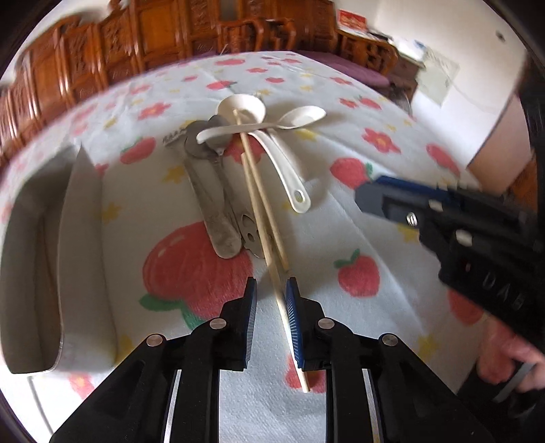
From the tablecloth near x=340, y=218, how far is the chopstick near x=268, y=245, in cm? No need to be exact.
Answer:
Estimated: 6 cm.
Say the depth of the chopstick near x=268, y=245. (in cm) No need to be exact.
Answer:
Maybe 14 cm.
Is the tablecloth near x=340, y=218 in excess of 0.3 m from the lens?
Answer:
No.
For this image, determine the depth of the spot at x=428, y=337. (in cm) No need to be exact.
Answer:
Roughly 11 cm.
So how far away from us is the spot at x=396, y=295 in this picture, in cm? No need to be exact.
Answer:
The depth is 13 cm.
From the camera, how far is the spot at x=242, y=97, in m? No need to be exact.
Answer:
About 0.21 m from the camera.
